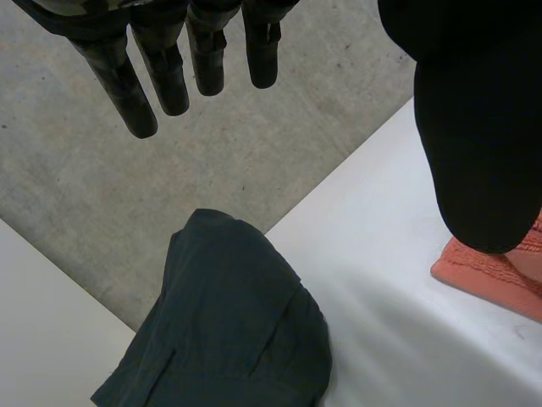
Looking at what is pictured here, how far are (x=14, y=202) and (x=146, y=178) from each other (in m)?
0.237

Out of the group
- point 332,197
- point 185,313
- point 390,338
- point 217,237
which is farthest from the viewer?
point 332,197

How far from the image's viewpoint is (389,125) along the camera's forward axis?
0.650 m

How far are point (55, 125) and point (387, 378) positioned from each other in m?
0.654

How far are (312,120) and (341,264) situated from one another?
383 mm

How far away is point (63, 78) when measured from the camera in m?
0.585

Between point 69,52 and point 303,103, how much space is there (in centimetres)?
43.4

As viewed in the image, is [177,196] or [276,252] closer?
[276,252]

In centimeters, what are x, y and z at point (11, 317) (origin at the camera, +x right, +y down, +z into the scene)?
(-38.0, 16.2, 48.1)

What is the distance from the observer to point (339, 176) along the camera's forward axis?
635 mm

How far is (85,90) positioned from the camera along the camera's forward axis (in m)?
0.594

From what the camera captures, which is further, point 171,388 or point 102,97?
point 102,97

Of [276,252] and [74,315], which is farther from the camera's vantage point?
[74,315]

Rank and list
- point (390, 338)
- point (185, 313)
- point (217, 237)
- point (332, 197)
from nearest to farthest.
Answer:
point (390, 338) → point (185, 313) → point (217, 237) → point (332, 197)

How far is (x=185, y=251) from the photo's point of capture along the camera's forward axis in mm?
355

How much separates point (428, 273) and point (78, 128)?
0.617 m

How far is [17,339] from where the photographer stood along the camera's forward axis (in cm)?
46.5

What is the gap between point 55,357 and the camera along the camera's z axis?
1.615 ft

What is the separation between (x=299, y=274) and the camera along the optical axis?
0.427 m

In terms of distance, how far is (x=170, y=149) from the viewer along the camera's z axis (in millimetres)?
636

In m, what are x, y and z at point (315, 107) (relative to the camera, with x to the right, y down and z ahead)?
(0.088, -0.200, 0.671)

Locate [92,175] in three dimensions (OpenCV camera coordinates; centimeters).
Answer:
(-33.5, -5.7, 61.9)

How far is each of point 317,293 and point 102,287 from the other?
19.29 inches
